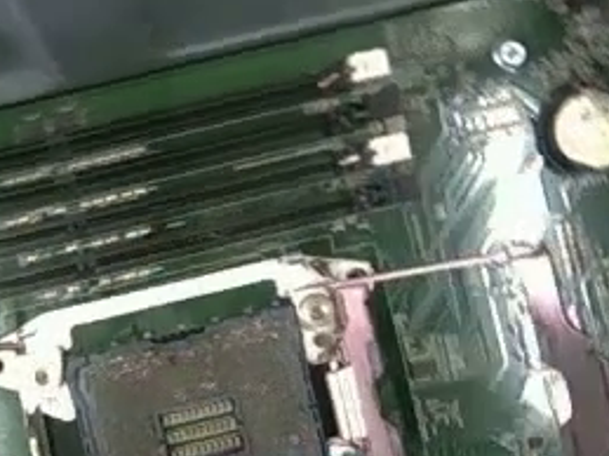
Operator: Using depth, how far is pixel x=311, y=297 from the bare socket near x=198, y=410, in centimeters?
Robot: Approx. 4 centimeters.
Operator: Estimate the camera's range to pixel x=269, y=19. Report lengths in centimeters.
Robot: Approx. 22 centimeters.
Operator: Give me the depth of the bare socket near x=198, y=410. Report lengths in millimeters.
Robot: Approx. 232 millimeters.
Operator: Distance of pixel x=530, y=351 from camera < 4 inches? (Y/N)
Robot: N.
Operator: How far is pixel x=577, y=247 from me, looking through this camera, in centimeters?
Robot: Approx. 25 centimeters.
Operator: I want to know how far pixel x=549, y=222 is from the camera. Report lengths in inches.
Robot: Approx. 10 inches.
